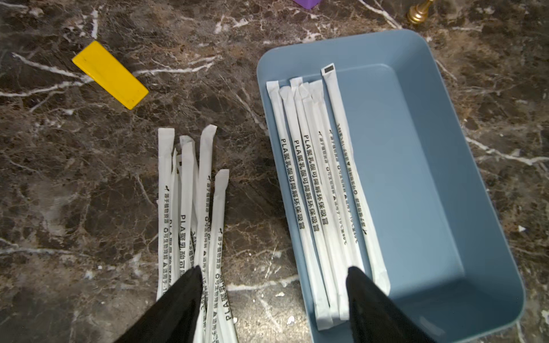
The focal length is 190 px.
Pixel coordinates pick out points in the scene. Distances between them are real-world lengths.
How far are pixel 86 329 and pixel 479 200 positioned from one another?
38.1 cm

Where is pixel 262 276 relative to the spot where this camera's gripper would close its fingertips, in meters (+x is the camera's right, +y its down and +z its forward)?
(-0.008, 0.051, 0.094)

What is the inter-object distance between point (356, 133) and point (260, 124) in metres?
0.111

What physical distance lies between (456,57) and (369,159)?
188 mm

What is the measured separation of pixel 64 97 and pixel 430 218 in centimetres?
42.3

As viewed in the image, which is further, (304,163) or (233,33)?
(233,33)

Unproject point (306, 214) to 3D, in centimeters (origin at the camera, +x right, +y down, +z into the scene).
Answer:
(3.7, 4.6, 19.7)

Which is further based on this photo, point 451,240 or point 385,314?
point 451,240

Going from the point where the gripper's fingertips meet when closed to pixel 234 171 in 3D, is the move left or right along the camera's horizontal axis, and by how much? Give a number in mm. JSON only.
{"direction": "left", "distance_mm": 38}

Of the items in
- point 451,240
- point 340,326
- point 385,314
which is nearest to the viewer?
point 385,314

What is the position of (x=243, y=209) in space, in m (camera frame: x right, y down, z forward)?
(-0.027, 0.042, 0.201)

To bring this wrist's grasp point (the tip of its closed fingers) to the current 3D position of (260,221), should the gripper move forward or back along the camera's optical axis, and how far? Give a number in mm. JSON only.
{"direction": "forward", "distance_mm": 104}

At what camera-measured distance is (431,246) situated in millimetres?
202

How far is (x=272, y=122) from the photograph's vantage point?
217 mm

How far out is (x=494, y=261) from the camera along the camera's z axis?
179 millimetres

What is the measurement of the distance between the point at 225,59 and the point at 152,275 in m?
0.233

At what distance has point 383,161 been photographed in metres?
0.217

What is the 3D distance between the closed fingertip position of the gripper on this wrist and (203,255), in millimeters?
104

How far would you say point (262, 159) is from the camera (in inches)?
8.37

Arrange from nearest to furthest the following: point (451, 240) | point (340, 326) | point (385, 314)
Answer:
1. point (385, 314)
2. point (340, 326)
3. point (451, 240)

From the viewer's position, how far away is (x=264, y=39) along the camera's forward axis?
0.796ft

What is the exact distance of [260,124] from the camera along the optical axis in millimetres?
221

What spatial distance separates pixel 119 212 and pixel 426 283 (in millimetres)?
318

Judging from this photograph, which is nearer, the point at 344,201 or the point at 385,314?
the point at 385,314

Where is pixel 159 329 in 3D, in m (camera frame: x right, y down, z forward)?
(-0.035, 0.050, 0.062)

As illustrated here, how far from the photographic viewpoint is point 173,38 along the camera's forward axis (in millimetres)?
236

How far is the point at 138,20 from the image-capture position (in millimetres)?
238
